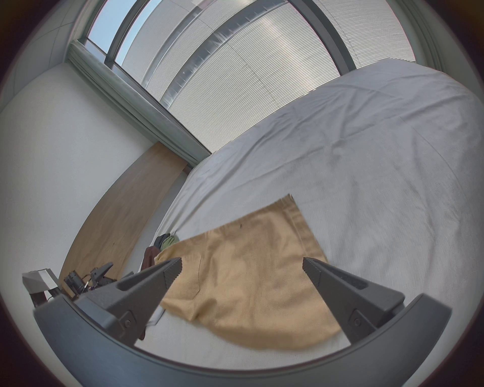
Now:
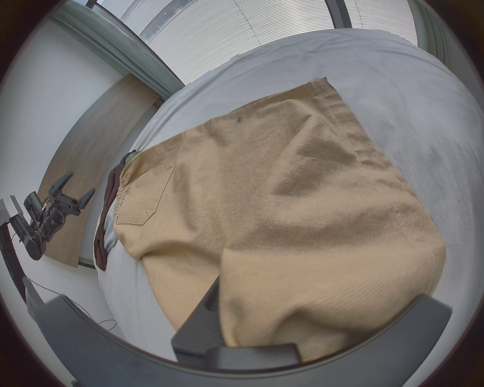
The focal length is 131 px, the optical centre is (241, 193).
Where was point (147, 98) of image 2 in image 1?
[177, 165]
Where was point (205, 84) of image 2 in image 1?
[231, 170]
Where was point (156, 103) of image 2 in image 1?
[186, 169]
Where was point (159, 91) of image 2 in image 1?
[187, 158]
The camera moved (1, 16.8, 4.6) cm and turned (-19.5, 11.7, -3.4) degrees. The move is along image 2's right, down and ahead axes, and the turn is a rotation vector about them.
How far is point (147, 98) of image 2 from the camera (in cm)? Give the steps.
In image 1: (177, 165)
Lens distortion: too large to triangulate
Estimated depth ≈ 84.6 cm
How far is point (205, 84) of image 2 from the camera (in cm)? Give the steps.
In image 1: (231, 170)
Lens distortion: too large to triangulate
Estimated depth ≈ 43.8 cm
